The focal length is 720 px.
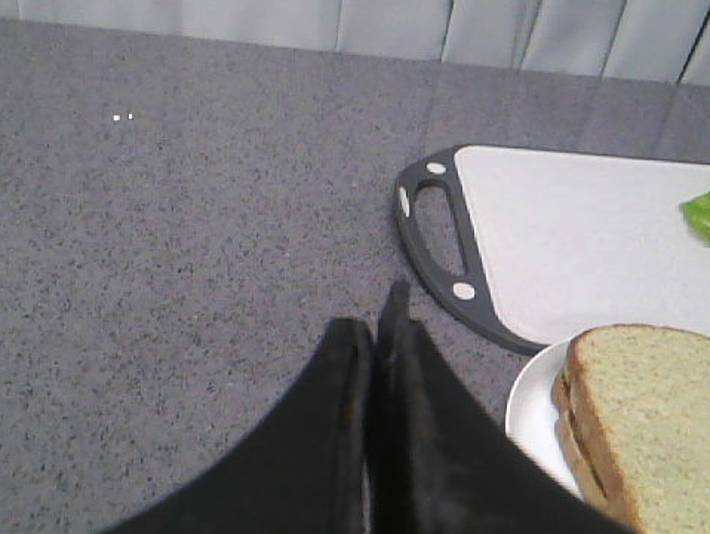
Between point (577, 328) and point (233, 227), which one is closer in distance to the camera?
point (577, 328)

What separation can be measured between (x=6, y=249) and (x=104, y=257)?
0.059 m

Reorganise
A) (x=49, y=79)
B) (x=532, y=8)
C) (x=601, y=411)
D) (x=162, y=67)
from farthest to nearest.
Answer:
(x=532, y=8) > (x=162, y=67) > (x=49, y=79) > (x=601, y=411)

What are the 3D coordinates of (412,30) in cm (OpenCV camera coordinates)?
(6.1, -25.2, 75.6)

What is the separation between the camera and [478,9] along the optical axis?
74.3 cm

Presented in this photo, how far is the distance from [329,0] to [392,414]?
0.687m

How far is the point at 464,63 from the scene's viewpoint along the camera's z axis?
783 mm

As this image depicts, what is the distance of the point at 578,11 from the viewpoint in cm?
75.4

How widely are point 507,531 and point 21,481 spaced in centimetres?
34.0

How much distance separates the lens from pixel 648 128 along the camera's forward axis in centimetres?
71.0

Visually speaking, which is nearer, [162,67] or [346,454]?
[346,454]

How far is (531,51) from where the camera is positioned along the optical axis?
2.564 ft

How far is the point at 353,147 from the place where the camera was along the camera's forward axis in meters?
0.612

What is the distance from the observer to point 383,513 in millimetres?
101

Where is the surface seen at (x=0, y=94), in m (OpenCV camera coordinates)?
(-0.293, -0.143, 0.608)

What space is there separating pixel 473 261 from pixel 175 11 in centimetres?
43.2

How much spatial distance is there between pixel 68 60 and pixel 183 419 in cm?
43.0

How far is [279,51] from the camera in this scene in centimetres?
74.6

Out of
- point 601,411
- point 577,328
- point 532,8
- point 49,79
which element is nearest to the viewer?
point 601,411

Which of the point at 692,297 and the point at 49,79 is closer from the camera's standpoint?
the point at 692,297

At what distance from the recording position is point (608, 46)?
2.576 feet

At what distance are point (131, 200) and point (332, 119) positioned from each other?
0.678 ft

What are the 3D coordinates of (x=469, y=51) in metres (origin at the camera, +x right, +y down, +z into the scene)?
(0.125, -0.236, 0.775)
